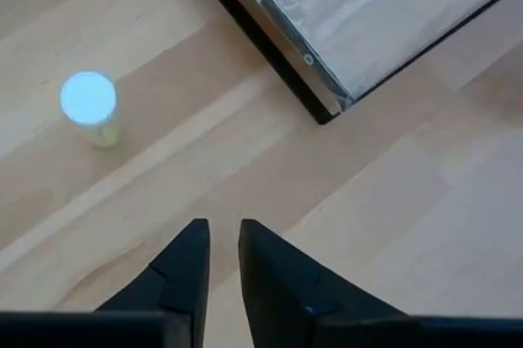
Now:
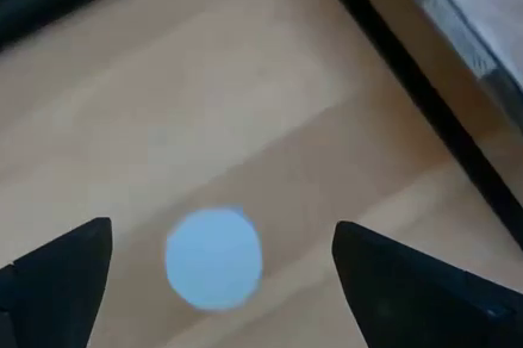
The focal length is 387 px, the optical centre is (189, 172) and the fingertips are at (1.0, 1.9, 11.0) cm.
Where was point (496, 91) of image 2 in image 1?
[268, 11]
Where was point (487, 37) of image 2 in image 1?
out of view
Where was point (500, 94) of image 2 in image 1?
[270, 14]
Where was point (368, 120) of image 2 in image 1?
[212, 43]
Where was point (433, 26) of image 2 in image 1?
out of view
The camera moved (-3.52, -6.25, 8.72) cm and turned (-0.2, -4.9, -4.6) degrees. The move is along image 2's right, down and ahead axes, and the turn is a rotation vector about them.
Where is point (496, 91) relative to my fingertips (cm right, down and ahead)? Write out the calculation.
Match in image 1: (268, 11)
Lens distortion: small
Corrected for the turn = (268, 11) rotated by (0.2, 4.9, 4.6) degrees = (316, 14)
Shift in x = 316 - 496 = -180 px
Pixels from centre = 316 - 189 = 127 px
Depth = (focal length × move right - pixels from centre × move ahead) / shift = (387 × (-3.52) - 127 × 8.72) / (-180) = (-1362.24 - 1107.44) / (-180) = -2469.68 / (-180) = 13.7 cm
Right of the camera = (x - centre x) × depth / focal length = (496 - 189) × 13.7 / 387 = 10.9 cm
Down from the camera = (y - centre y) × depth / focal length = (91 - 172) × 13.7 / 387 = -2.9 cm
Offset = (right, down, depth) - fingertips = (10.9, -2.9, 13.7) - (1.0, 1.9, 11.0) = (9.9, -4.8, 2.7) cm
Between the fingers? no
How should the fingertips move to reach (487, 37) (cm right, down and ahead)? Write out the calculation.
Match in image 1: out of view, so can't triangulate
Depth by eye ≈ 13.1 cm
Right of the camera = (x - centre x) × depth / focal length = (487 - 189) × 13.1 / 387 = 10.1 cm
Down from the camera = (y - centre y) × depth / focal length = (37 - 172) × 13.1 / 387 = -4.6 cm
Offset = (right, down, depth) - fingertips = (10.1, -4.6, 13.1) - (1.0, 1.9, 11.0) = (9.1, -6.5, 2.1) cm
Between the fingers? no
